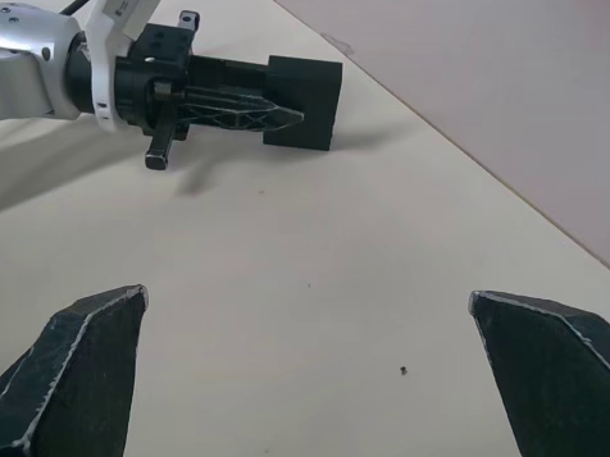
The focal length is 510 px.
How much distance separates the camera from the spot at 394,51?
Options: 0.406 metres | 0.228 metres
0.406 metres
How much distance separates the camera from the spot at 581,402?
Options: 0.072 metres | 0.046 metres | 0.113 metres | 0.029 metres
0.072 metres
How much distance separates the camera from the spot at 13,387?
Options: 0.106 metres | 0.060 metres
0.060 metres
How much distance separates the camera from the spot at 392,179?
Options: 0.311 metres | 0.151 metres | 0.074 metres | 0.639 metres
0.311 metres
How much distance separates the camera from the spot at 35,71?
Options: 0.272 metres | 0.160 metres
0.272 metres
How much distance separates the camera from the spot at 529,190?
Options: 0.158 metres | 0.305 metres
0.305 metres
